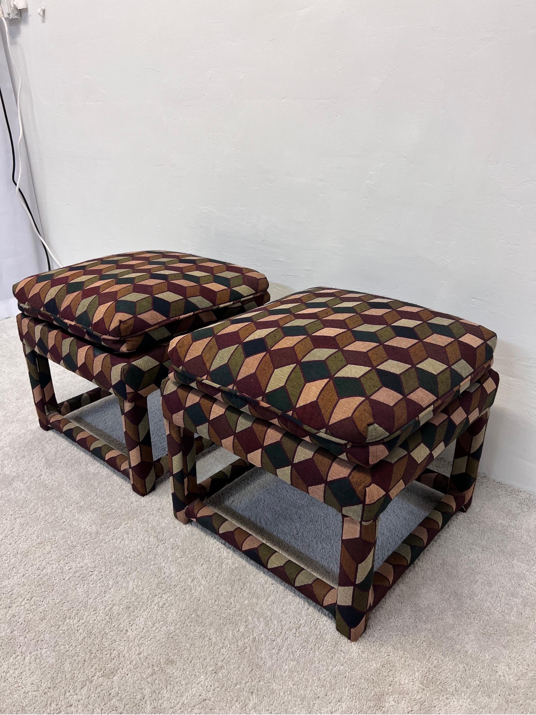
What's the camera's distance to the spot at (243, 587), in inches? 60.2 inches.
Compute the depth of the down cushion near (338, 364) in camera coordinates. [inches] 52.9 inches.
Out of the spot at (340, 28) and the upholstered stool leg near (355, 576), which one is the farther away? The spot at (340, 28).
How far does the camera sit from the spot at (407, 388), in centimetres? 130.6 centimetres.
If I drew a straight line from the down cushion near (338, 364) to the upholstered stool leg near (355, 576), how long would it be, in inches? 15.1 inches.
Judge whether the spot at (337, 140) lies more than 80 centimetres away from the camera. Yes.
